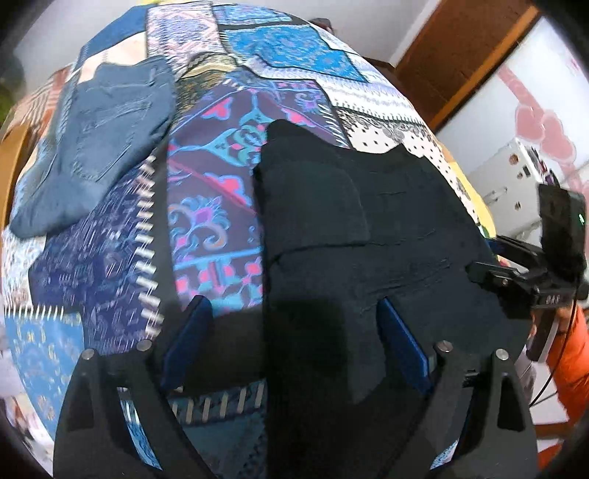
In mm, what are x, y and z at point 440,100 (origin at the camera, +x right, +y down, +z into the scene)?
(1246, -1178, 1387)

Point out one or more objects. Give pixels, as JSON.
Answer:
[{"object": "folded black pants", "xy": [368, 236]}]

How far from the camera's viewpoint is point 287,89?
250 mm

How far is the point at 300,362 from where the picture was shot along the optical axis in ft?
0.33

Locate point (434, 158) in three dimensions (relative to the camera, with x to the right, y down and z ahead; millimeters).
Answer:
(235, -134, 317)

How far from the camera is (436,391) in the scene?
0.149ft

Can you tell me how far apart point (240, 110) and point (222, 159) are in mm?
71

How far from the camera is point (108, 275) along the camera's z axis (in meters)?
0.11

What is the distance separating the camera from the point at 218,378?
0.325 ft

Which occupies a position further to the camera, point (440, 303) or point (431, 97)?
point (431, 97)

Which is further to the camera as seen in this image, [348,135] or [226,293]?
[348,135]

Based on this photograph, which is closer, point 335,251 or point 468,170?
point 335,251

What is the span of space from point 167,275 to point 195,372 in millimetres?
59

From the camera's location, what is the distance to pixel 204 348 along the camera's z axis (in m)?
0.10

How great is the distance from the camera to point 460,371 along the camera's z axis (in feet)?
0.17

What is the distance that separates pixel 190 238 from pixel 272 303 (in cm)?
6.8

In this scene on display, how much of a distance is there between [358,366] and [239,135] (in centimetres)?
20.6

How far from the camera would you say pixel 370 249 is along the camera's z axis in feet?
0.45
